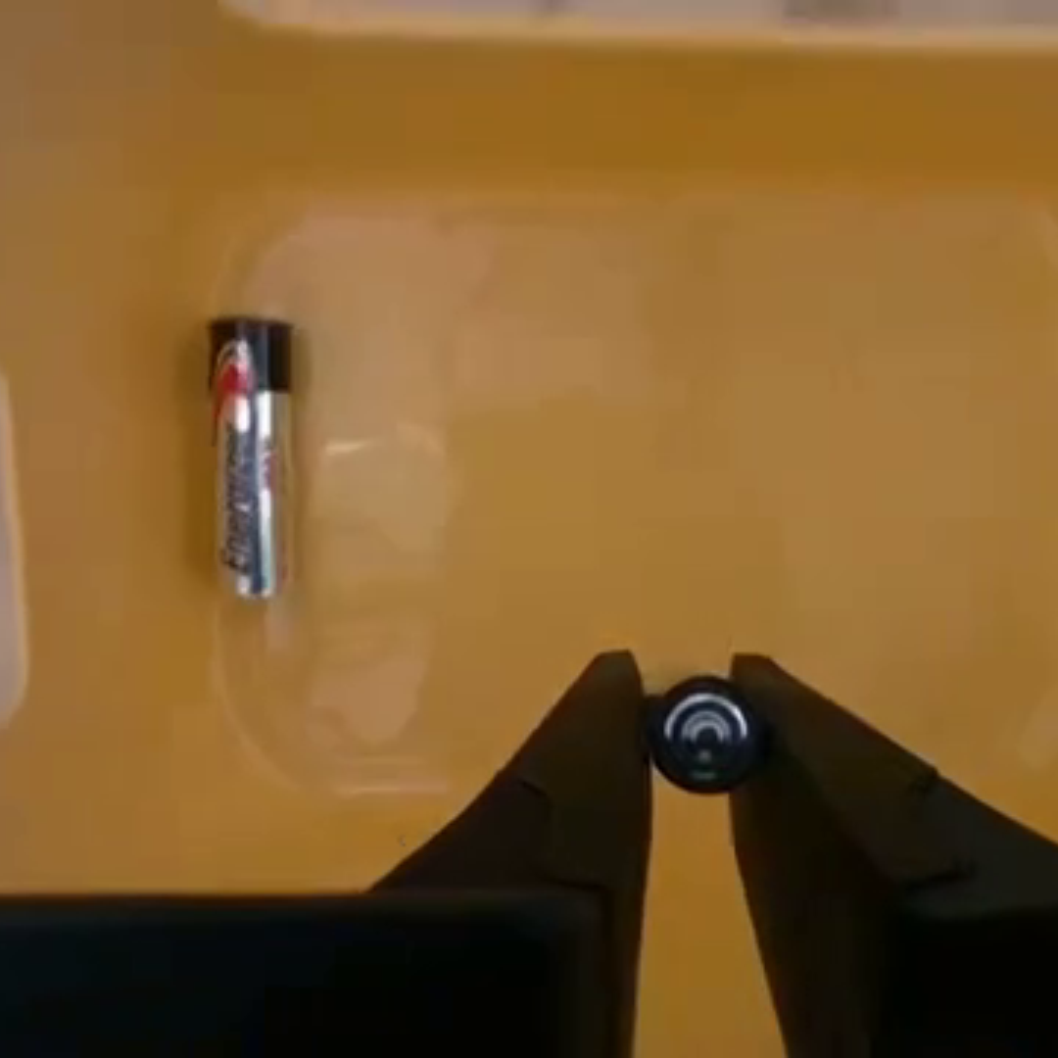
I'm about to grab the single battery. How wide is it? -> About 0.4 inches.
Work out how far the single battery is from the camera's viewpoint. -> I'd say 3.6 inches.
